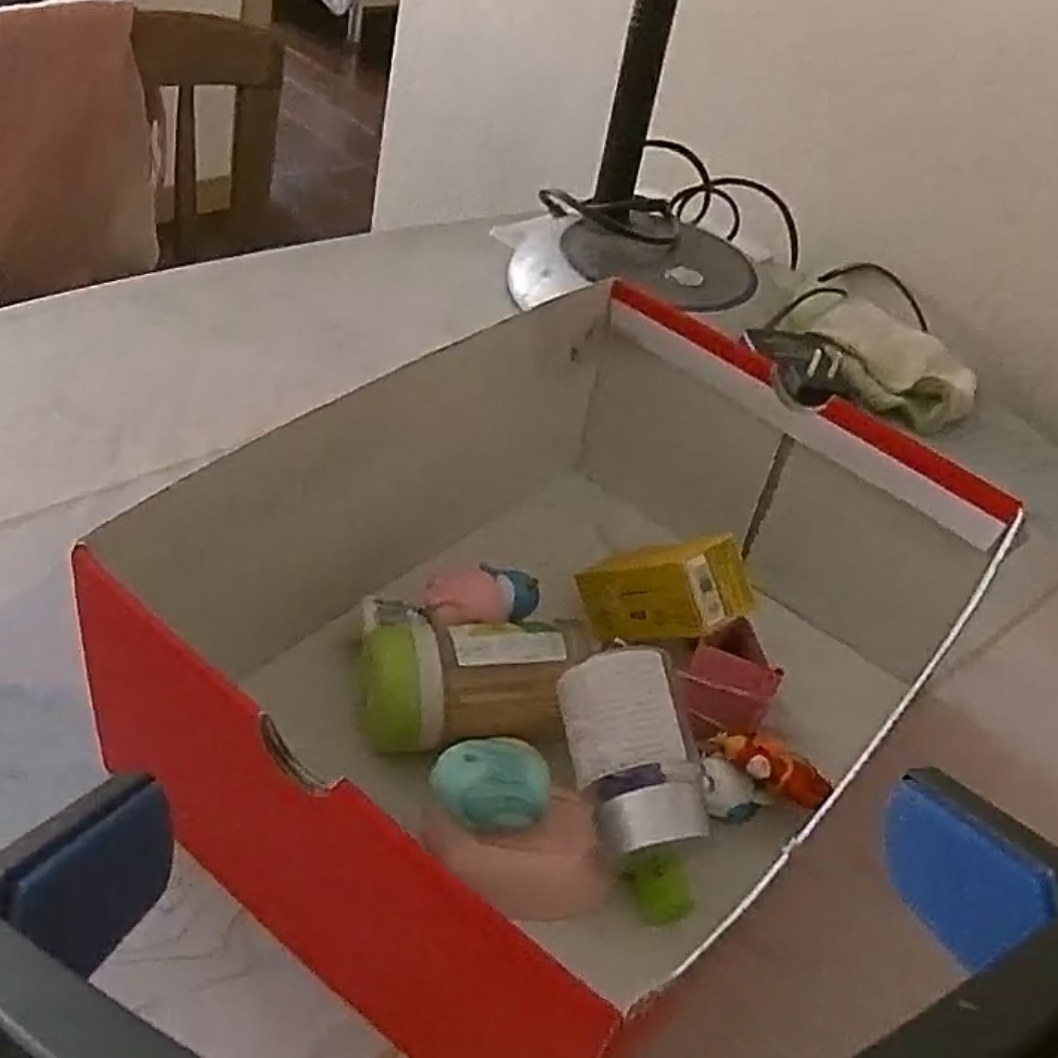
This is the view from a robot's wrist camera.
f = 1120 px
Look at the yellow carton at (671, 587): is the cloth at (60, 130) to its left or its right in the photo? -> left
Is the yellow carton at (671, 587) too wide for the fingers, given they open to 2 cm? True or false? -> True.
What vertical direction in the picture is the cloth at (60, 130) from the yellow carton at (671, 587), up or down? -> up
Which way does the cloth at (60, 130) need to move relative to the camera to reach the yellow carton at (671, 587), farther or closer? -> closer
